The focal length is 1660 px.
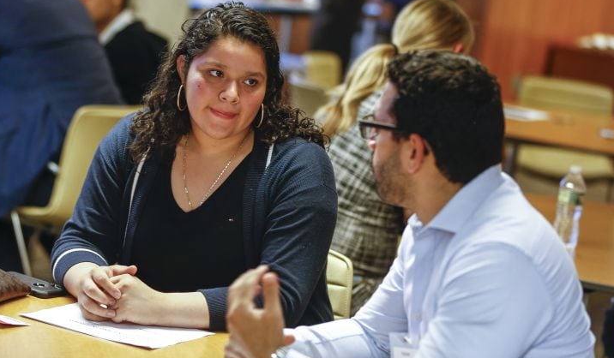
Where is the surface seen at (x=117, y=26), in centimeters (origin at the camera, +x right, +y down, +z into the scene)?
(-97, -77, 846)

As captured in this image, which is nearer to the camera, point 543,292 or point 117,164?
point 543,292

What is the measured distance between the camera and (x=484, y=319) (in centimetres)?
277

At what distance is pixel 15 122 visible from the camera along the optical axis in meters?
6.80

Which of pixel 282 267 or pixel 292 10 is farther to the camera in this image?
pixel 292 10

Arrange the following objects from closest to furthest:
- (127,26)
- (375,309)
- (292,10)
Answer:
(375,309) → (127,26) → (292,10)

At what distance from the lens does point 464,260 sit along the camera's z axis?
9.37 feet

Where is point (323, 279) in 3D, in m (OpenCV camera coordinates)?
(0.04, 0.25, 4.13)

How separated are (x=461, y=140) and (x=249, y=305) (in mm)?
502

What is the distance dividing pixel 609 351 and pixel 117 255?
170 cm

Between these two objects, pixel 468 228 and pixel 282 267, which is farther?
pixel 282 267

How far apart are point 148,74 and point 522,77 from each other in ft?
17.2

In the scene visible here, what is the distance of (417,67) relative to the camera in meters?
2.93

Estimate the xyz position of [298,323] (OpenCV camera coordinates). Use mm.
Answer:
(-20, 347, 3997)

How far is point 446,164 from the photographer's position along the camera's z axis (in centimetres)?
297

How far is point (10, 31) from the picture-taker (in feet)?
22.3

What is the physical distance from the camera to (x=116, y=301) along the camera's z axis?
354 cm

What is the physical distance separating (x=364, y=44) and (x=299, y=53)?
3.45 ft

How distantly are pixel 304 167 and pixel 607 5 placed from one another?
501 inches

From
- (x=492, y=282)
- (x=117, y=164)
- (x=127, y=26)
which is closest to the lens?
(x=492, y=282)

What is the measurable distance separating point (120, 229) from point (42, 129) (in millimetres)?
2737

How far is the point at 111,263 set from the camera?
4.25 meters

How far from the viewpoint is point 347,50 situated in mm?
16707
